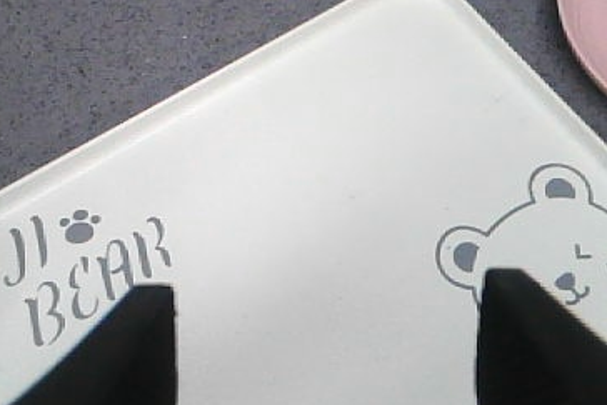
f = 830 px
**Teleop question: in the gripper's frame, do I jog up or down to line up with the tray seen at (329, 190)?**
Down.

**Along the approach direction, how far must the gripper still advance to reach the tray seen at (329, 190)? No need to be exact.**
31cm.

